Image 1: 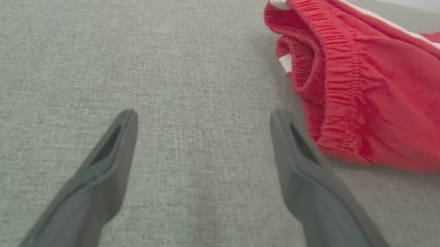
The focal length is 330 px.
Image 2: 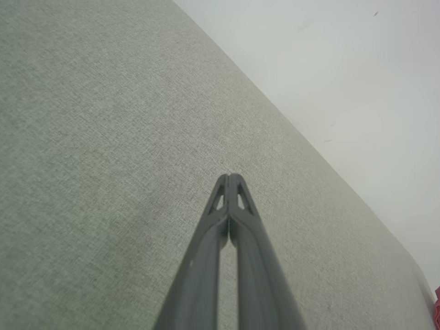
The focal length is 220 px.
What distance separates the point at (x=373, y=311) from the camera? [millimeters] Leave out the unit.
255

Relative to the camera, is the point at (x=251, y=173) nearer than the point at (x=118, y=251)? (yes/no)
no

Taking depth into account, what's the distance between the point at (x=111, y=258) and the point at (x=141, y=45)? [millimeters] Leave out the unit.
215

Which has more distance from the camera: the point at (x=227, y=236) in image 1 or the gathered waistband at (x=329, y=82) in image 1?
gathered waistband at (x=329, y=82) in image 1

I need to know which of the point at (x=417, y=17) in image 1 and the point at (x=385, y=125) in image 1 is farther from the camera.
point at (x=417, y=17) in image 1

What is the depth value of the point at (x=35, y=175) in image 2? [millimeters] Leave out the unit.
124

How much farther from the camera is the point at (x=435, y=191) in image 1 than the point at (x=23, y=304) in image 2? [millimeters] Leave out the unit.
107

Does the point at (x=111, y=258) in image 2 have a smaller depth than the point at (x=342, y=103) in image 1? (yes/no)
yes

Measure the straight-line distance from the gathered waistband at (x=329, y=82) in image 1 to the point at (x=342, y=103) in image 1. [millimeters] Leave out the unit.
14

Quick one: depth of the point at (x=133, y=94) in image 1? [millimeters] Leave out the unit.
191

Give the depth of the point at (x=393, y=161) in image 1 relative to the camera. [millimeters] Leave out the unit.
195

